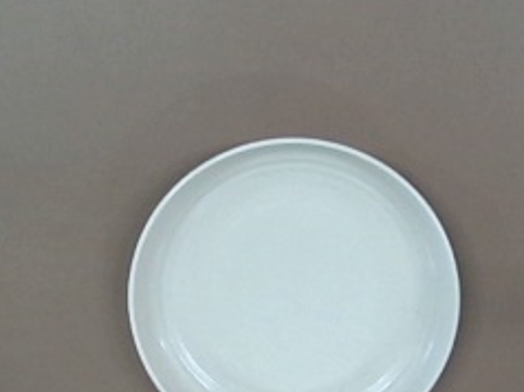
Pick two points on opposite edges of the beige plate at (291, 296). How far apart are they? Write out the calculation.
Physical span: about 20.0 cm
Edges: (146, 223), (441, 371)
Span in the image = sqrt((441 - 146)^2 + (371 - 223)^2) = 330 px
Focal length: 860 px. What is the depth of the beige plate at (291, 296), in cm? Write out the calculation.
Distance from the camera = focal length * physical span / span in the image = 860 * 20.0 / 330 = 52.1 cm
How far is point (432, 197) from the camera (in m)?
0.518
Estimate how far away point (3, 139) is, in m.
0.513
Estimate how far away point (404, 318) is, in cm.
53.2
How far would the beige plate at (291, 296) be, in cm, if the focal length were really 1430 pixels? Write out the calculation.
Distance from the camera = focal length * physical span / span in the image = 1430 * 20.0 / 330 = 86.7 cm
